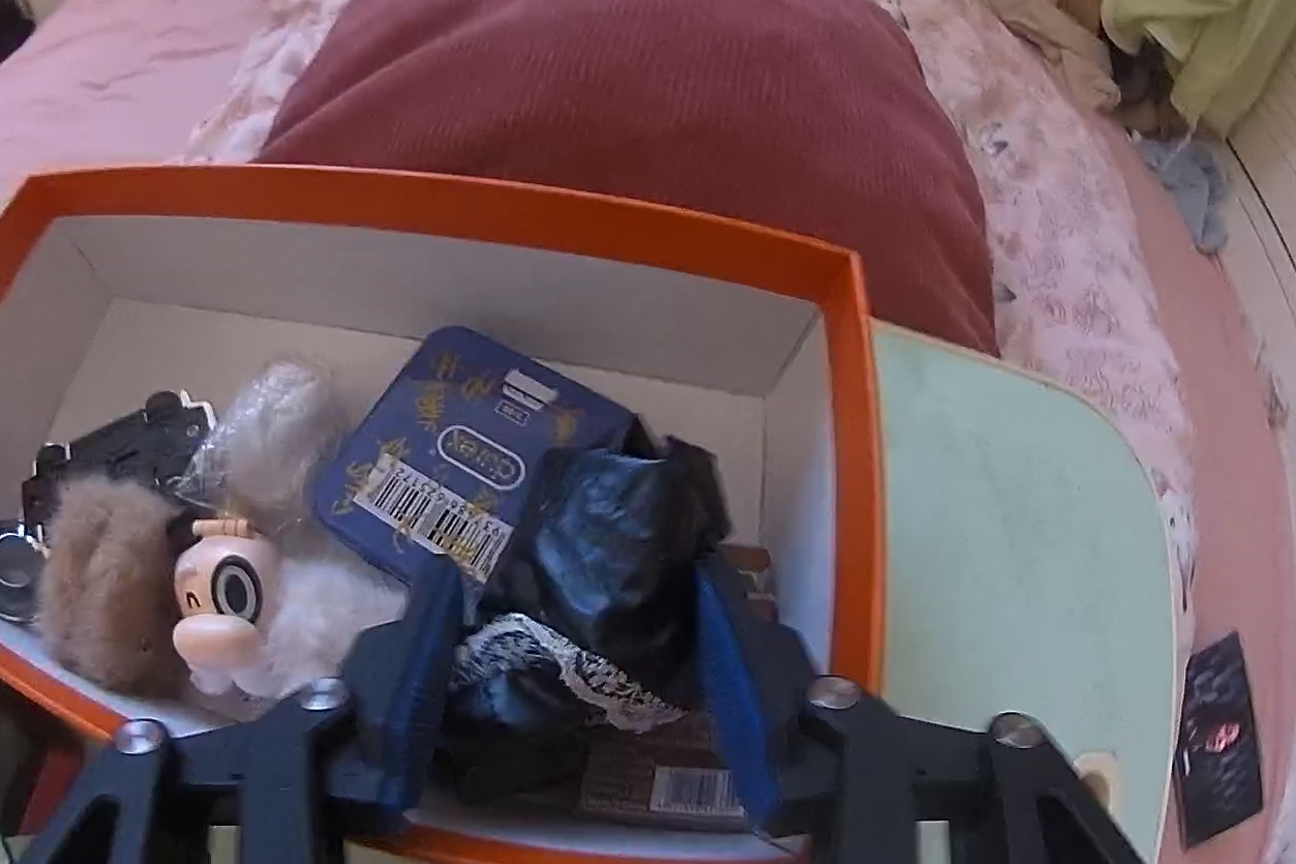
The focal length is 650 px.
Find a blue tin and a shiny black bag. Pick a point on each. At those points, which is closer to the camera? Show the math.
Blue tin: pixel (463, 451), depth ~ 15.7 cm
Shiny black bag: pixel (608, 544), depth ~ 11.3 cm
Comparison: 11.3 < 15.7
Answer: shiny black bag
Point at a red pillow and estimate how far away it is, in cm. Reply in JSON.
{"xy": [629, 89], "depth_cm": 22.0}
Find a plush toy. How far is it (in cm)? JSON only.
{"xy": [215, 606], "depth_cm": 12.2}
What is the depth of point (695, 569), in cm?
11.2
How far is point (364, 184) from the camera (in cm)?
15.0
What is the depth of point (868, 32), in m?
0.246
